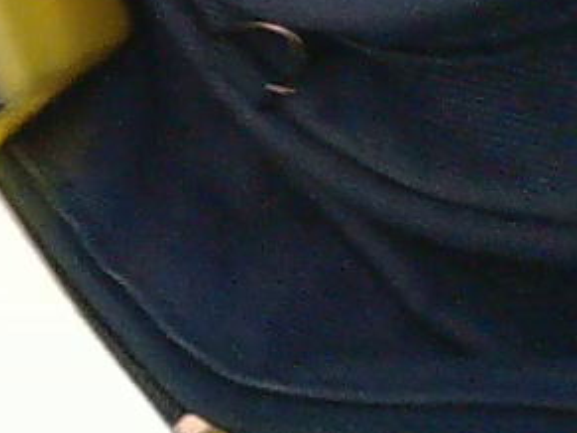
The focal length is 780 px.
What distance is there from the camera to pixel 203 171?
128 millimetres

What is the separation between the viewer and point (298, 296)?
117 millimetres

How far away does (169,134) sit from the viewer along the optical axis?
0.130 meters

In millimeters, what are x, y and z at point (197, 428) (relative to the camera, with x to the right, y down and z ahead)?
(-11, 25, 90)

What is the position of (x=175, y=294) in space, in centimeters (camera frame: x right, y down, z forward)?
(-1.7, 1.2, 11.3)

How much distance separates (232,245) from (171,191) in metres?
0.014

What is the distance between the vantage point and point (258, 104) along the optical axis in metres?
0.126

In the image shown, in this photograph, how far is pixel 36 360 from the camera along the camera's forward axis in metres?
0.205

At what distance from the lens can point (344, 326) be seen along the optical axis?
0.375 feet

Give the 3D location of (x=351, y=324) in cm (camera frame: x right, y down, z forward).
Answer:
(0.9, 1.6, 11.5)

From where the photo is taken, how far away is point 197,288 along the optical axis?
0.115 m

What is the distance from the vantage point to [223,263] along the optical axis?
0.121 metres

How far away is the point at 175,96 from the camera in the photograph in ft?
0.432
